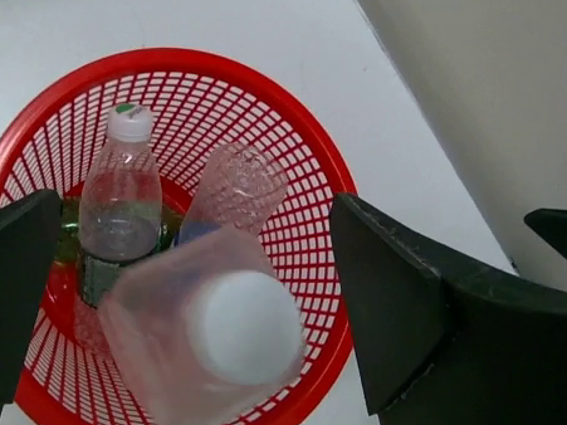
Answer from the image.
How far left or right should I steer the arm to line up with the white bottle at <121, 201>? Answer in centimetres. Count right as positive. -6.7
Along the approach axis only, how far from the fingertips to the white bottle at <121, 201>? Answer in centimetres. 12.4
